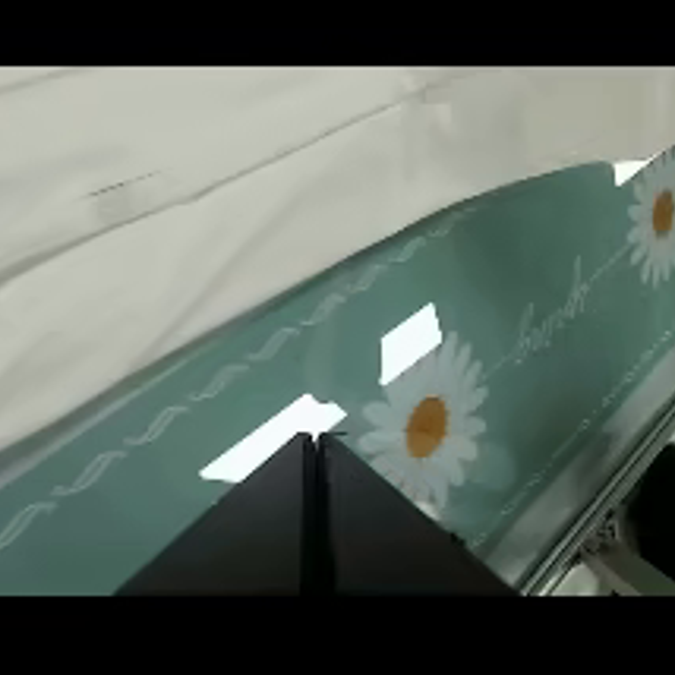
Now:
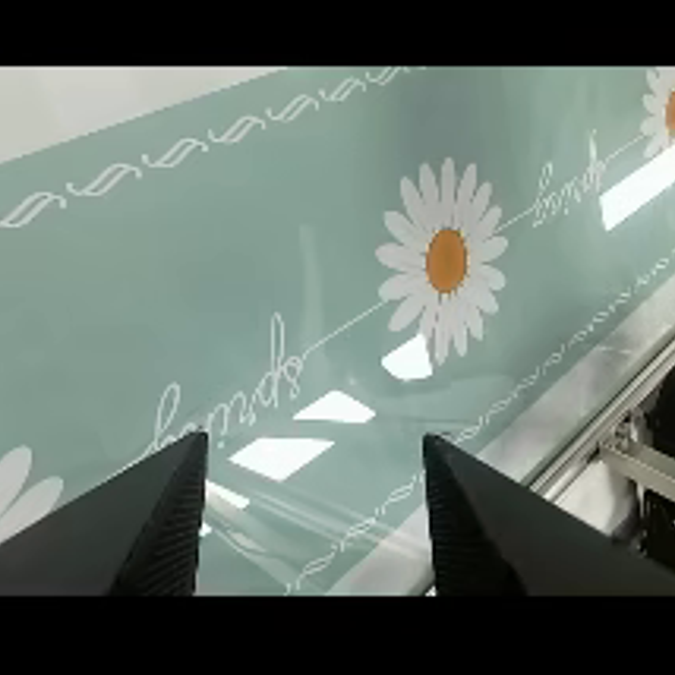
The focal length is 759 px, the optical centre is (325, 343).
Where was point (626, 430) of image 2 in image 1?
[608, 528]
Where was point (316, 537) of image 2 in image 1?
out of view
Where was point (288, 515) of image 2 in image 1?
out of view
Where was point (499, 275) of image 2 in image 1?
[480, 423]
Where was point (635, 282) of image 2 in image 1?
[620, 381]
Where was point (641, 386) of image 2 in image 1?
[624, 480]
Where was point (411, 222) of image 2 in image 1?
[391, 405]
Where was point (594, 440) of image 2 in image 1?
[576, 543]
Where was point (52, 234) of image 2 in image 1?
[47, 534]
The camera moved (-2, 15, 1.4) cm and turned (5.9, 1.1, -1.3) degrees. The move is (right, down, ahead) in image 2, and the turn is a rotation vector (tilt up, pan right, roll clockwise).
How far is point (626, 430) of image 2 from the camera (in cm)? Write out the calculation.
In image 1: (608, 528)
Lens distortion: small
With the camera's turn undone = (608, 528) rotated by (-5.9, -1.1, 1.3) degrees = (595, 618)
Disparity in y = 618 − 430 = 188 px
Pixels from centre = 618 − 343 = 275 px
Depth = (focal length × move down − pixels from centre × move ahead) / disparity = (759 × 15 − 275 × 1.4) / 188 = (11385 − 385) / 188 = 11000 / 188 = 58.5 cm
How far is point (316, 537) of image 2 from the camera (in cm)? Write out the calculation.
In image 1: out of view, so can't triangulate
Estimated depth ≈ 39.8 cm
